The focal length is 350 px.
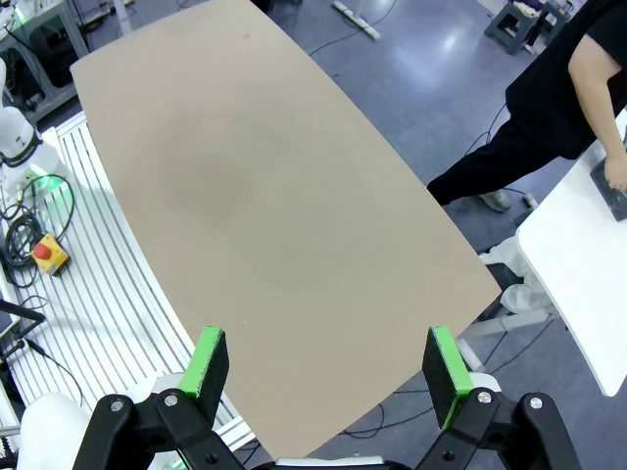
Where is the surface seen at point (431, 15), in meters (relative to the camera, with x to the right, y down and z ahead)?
(0.981, -1.906, 2.436)

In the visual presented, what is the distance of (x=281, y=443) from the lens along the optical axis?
57.7 centimetres

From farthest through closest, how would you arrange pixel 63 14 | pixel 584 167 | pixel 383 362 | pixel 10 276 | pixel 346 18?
pixel 346 18 → pixel 63 14 → pixel 584 167 → pixel 10 276 → pixel 383 362

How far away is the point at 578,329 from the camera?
0.720 metres

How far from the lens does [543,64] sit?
2.614 feet

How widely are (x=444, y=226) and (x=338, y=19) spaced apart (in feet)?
7.178

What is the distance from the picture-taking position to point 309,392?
0.614 m

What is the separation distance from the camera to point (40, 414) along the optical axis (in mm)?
324

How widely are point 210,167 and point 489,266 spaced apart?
112.1 cm

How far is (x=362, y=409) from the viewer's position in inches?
24.12

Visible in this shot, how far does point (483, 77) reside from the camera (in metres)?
2.239

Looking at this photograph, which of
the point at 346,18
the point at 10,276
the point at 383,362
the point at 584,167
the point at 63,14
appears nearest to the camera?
the point at 383,362

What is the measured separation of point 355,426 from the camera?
1.413 m

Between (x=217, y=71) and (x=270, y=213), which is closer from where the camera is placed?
(x=270, y=213)

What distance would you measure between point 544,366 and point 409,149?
144.0 centimetres

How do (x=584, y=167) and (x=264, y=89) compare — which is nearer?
(x=264, y=89)

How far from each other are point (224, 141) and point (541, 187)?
206.9 centimetres

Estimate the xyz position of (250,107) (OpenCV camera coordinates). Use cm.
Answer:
(-15.4, -32.3, 79.9)

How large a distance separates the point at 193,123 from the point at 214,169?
0.142 meters

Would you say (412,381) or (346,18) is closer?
(412,381)

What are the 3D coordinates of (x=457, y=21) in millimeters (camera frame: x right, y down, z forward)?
(1231, -1912, 2472)

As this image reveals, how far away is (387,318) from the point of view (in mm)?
675

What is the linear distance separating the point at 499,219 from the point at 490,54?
1563 mm
